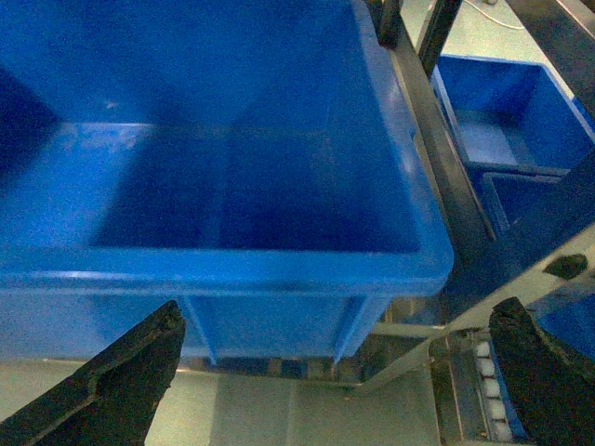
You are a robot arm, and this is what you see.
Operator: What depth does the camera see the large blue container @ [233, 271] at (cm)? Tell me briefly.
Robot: About 16.9 cm from the camera.
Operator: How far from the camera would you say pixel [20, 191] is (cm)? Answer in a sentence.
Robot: The camera is 41.1 cm from pixel [20, 191].
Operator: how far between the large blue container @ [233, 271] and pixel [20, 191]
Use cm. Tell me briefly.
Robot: About 37.7 cm.
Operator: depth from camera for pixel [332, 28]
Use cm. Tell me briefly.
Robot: Estimated at 39.6 cm.
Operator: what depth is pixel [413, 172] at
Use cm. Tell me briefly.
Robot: Maybe 22.1 cm.
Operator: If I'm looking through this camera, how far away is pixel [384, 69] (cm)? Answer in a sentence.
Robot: It's about 29.7 cm away.
